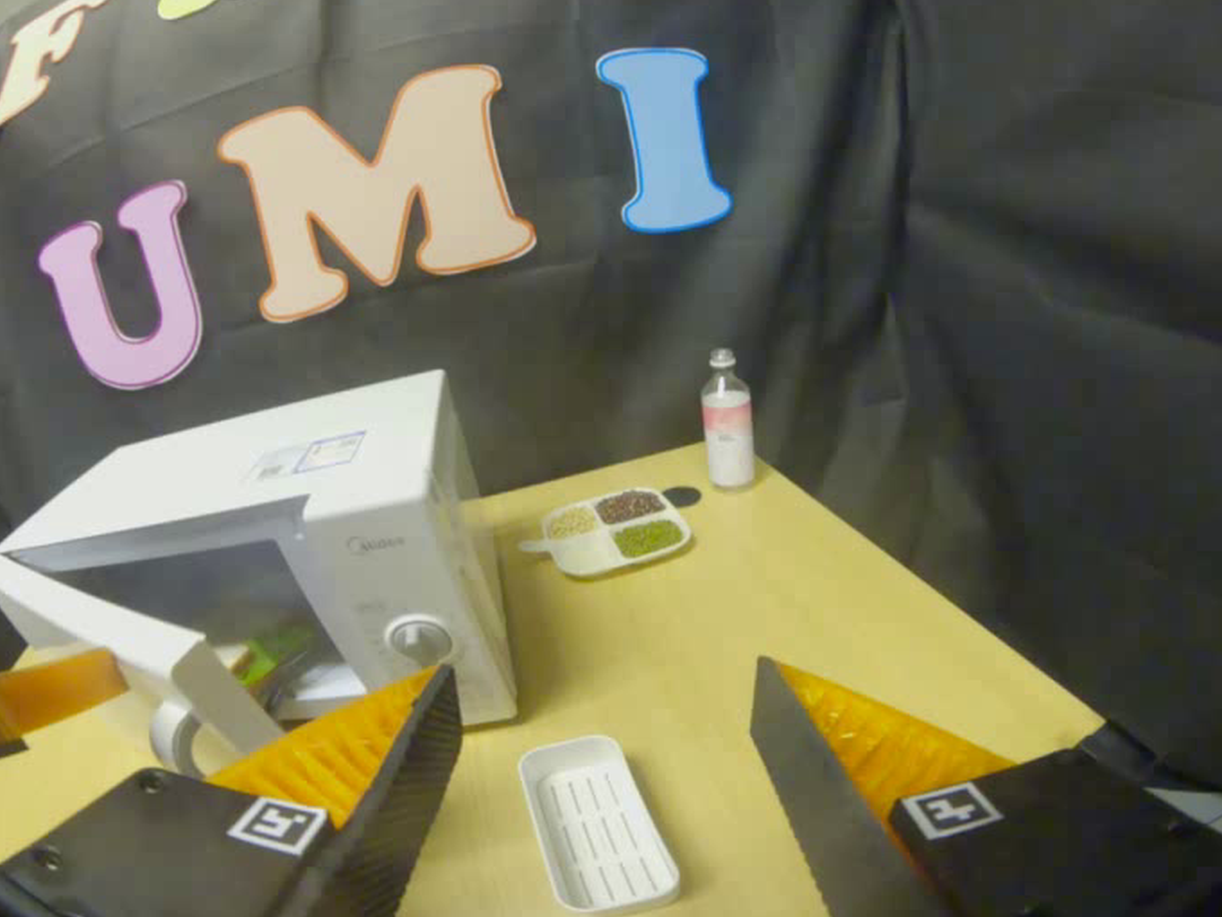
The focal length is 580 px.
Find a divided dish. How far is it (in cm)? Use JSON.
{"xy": [614, 530], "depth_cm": 65.0}
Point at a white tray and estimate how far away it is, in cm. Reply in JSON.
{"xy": [596, 824], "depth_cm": 28.3}
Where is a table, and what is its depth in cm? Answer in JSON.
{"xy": [684, 620], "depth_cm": 49.3}
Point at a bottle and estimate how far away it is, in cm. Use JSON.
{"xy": [725, 422], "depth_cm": 66.7}
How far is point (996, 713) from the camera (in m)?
0.293
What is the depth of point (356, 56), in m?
0.526
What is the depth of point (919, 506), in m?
0.922
